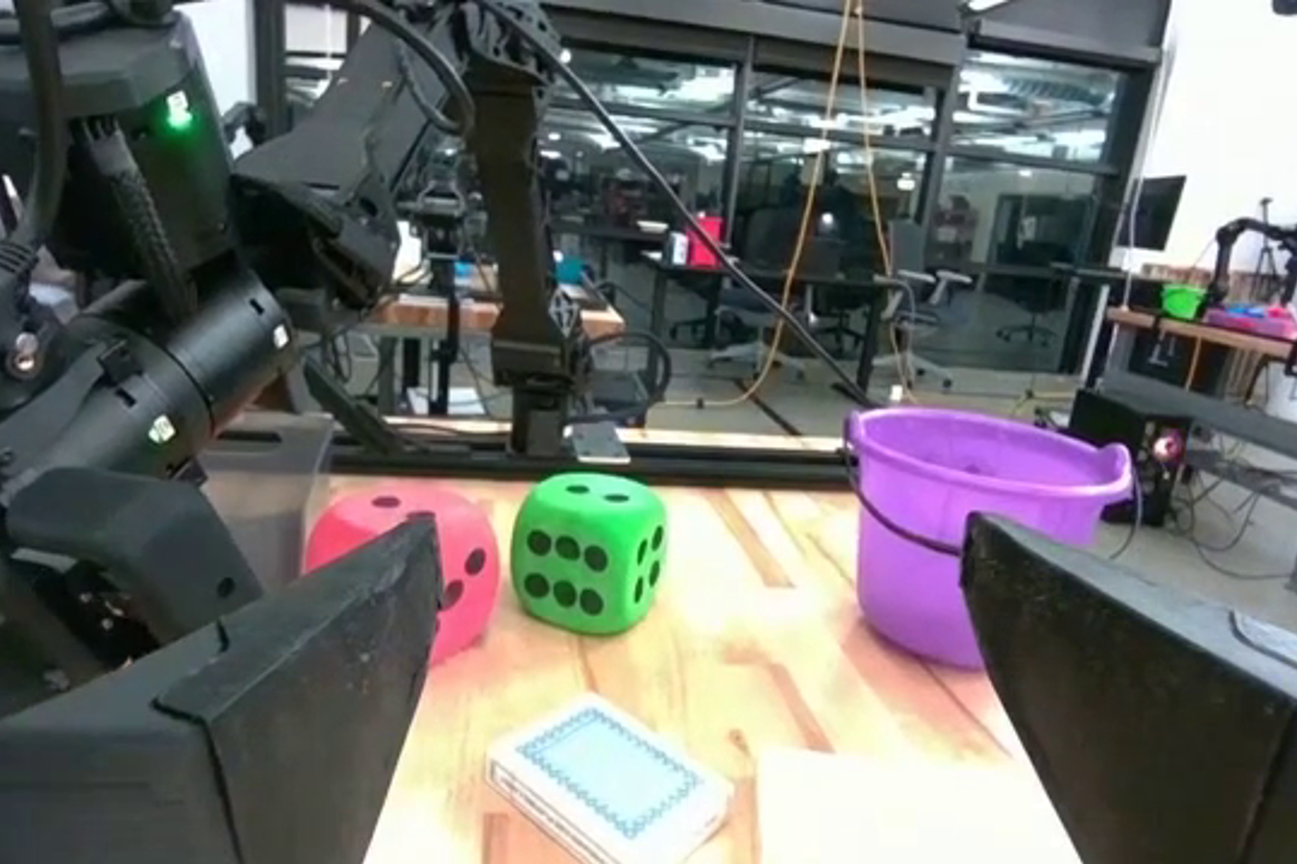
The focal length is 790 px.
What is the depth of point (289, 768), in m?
0.07
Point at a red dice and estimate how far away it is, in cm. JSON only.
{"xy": [376, 509], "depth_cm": 44.2}
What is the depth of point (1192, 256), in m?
3.69
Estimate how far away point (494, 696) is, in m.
0.42
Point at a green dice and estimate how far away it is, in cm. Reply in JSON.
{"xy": [590, 542], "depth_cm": 46.5}
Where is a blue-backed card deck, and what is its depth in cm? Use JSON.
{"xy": [629, 805], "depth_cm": 32.7}
